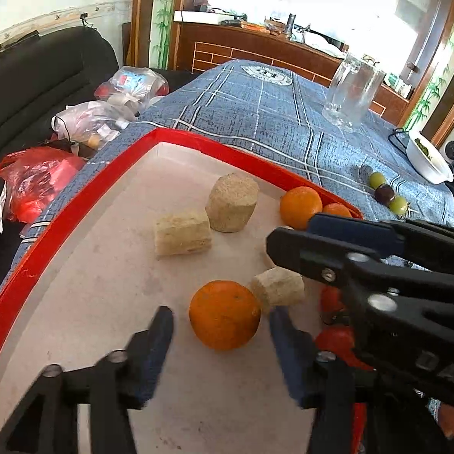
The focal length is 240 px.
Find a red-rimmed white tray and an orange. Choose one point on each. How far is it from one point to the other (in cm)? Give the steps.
Red-rimmed white tray: at (221, 423), depth ≈ 10.1 cm
Orange: at (223, 311), depth ≈ 10.7 cm
Offset across the image ≈ 6.4 cm
Depth offset = 10.7 − 10.1 = 0.6 cm
Distance = √(offset across the image² + depth offset²) = √(6.4² + 0.6²) = 6.4 cm
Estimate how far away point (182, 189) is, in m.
0.181
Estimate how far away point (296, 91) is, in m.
0.406
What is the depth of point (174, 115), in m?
0.233
